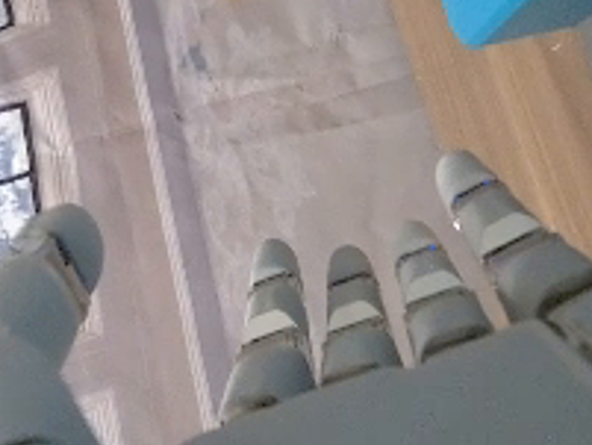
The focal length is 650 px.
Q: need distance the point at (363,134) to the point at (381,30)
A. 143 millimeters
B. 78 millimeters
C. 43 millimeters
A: B
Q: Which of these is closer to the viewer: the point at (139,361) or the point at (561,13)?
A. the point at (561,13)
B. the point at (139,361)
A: A
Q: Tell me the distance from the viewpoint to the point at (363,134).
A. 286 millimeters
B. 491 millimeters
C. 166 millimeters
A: B
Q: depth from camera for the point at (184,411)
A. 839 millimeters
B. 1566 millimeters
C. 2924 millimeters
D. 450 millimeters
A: D
